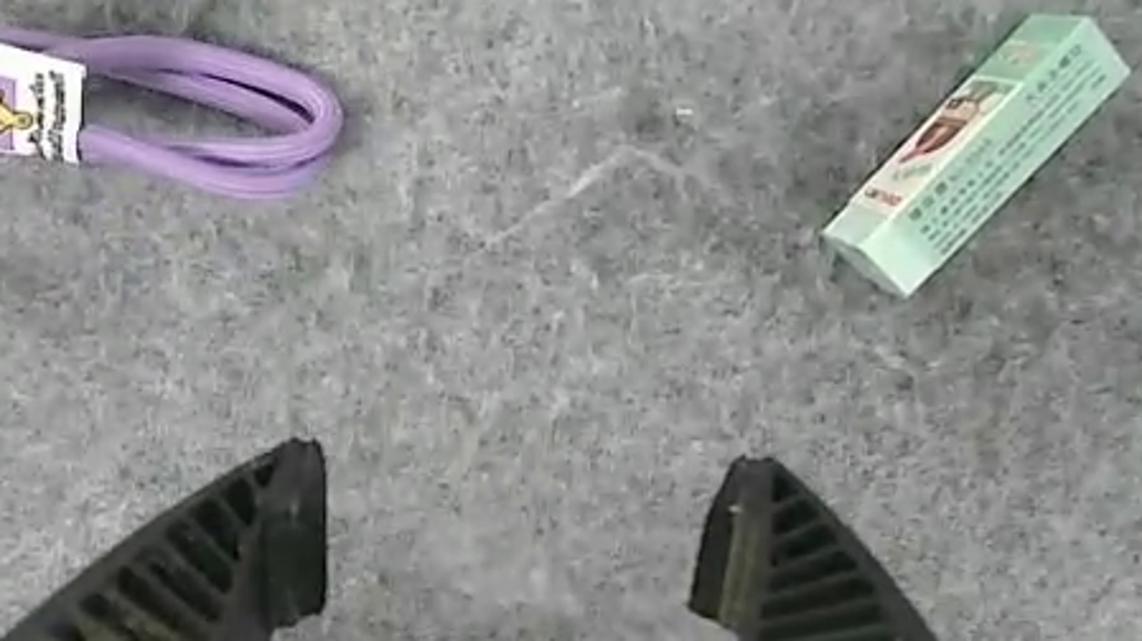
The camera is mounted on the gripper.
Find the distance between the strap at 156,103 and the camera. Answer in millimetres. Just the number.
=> 234
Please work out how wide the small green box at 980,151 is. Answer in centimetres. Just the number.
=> 2.2
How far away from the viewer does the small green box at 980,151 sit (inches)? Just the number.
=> 8.5
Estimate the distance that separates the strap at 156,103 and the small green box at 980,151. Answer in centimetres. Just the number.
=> 16.1
